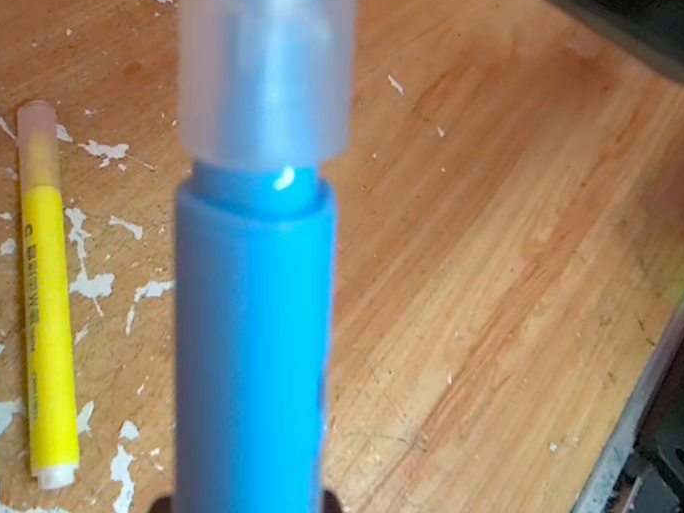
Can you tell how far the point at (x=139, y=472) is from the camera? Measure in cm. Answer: 24.4
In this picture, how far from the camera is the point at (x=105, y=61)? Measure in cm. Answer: 28.6
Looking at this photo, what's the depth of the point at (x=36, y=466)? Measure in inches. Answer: 8.7
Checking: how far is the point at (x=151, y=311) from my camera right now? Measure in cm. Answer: 26.3
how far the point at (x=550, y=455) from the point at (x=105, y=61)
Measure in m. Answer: 0.257
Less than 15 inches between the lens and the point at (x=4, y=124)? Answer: Yes
